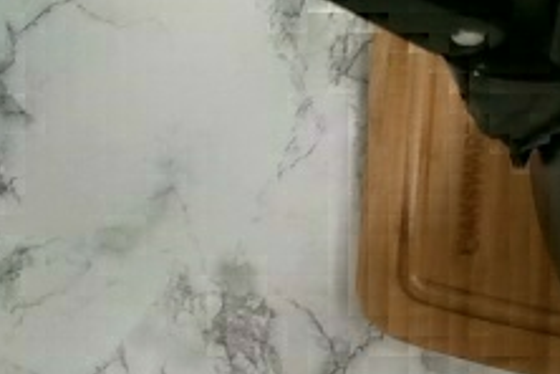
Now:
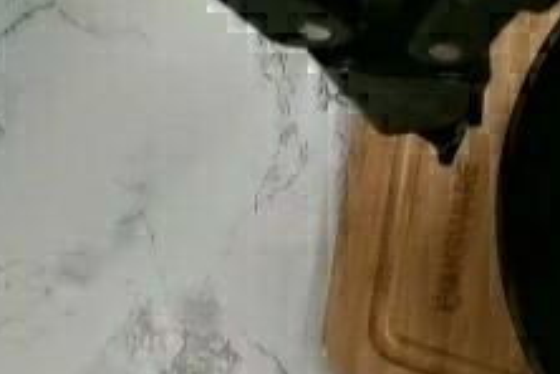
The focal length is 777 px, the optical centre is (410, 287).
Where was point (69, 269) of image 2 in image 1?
[107, 243]
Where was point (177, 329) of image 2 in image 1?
[215, 291]
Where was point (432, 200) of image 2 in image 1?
[446, 159]
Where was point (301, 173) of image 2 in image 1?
[319, 143]
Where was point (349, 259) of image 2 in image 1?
[375, 213]
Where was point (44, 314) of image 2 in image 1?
[86, 286]
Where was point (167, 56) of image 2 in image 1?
[186, 41]
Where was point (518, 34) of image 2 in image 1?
hidden
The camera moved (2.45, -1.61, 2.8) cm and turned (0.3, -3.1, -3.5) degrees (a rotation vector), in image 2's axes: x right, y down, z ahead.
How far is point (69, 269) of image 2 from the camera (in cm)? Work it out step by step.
Match in image 1: (107, 243)
Lens distortion: small
Corrected for the turn = (107, 243) rotated by (-0.3, 3.1, 3.5) degrees = (158, 231)
Shift in x = 158 - 69 = 89 px
Pixels from centre = 158 - 410 = -252 px
Depth = (focal length · move right - pixels from centre · move ahead) / shift = (777 · 2.45 - (-252) · 2.8) / 89 = (1903.65 - (-705.6)) / 89 = 2609.25 / 89 = 29.3 cm
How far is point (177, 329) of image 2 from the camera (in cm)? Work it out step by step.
Match in image 1: (215, 291)
Lens distortion: small
Corrected for the turn = (215, 291) rotated by (-0.3, 3.1, 3.5) degrees = (259, 284)
Shift in x = 259 - 177 = 82 px
Pixels from centre = 259 - 410 = -151 px
Depth = (focal length · move right - pixels from centre · move ahead) / shift = (777 · 2.45 - (-151) · 2.8) / 82 = (1903.65 - (-422.8)) / 82 = 2326.45 / 82 = 28.4 cm
